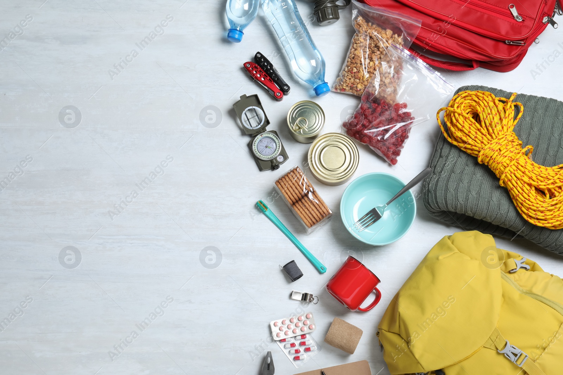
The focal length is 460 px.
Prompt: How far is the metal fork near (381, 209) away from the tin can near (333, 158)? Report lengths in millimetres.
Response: About 129 mm.

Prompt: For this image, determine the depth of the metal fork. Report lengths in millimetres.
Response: About 844 mm.

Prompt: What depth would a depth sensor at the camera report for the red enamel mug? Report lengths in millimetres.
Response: About 813 mm.

